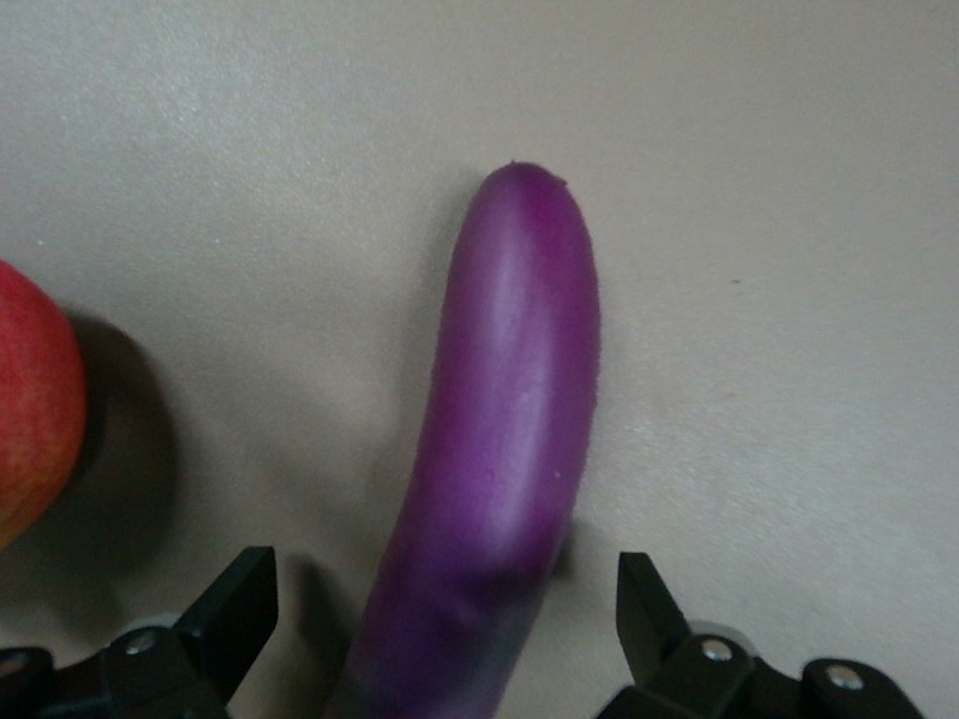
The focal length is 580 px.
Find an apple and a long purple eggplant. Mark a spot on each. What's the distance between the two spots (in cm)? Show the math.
Apple: pixel (41, 366), depth ≈ 12.2 cm
Long purple eggplant: pixel (468, 562), depth ≈ 12.0 cm
Difference in the image plane ≈ 9.9 cm
Depth difference = 12.2 - 12.0 = 0.2 cm
Distance = √(difference in the image plane² + depth difference²) = √(9.9² + 0.2²) = 9.9 cm
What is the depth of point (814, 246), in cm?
17.0
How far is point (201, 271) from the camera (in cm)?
15.4
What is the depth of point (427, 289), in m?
0.16
